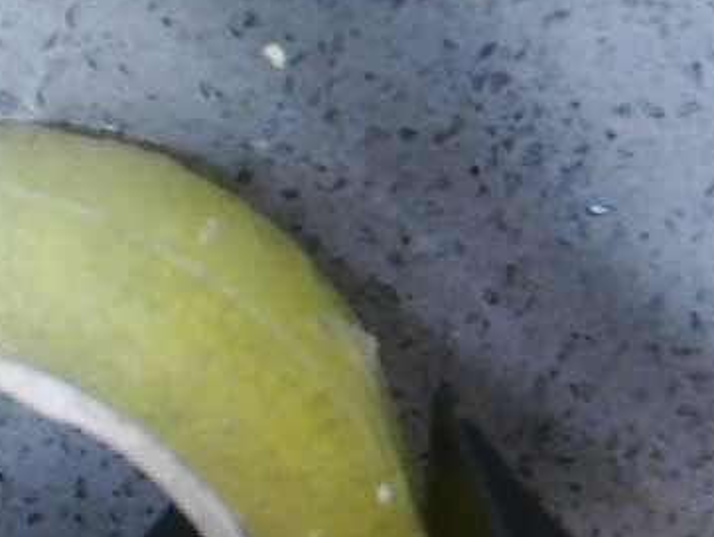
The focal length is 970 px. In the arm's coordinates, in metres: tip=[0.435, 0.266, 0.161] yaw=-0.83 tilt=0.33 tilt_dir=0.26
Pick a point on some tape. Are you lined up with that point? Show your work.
Tape: pixel (60, 269)
Going straight down, the gripper lands at: (351, 504)
Gap right in the picture: about -0.029 m
Gap up in the picture: about 0.032 m
Picture right, in the arm's axes = (cos(yaw), sin(yaw)) = (cos(-0.83), sin(-0.83)) = (0.675, -0.738)
Picture up, in the arm's axes = (-sin(yaw), cos(yaw)) = (0.738, 0.675)
Move = gap right * picture right + gap up * picture up = -0.029 * (0.675, -0.738) + 0.032 * (0.738, 0.675) = (0.004, 0.043) m
Target = tip + move = (0.435, 0.266) + (0.004, 0.043) = (0.439, 0.309) m
Length of the move = sqrt(0.004^2 + 0.043^2) = 0.043 m
Lined up (within 0.02 m)? 0.043 >= 0.02, so no
